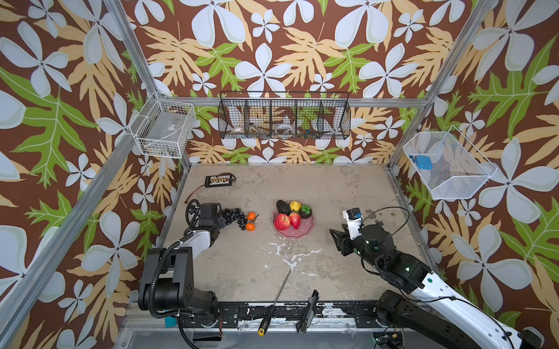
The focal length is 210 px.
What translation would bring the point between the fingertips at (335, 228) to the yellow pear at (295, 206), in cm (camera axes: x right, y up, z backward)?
-12.2, 5.6, -23.5
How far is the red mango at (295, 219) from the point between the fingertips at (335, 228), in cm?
22.3
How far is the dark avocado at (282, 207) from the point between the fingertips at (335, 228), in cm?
29.3
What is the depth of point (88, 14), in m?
0.61
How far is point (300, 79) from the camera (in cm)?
88.5
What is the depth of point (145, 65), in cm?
82.8
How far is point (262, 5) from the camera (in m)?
0.69
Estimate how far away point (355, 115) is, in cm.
102.3
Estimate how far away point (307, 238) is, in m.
0.94
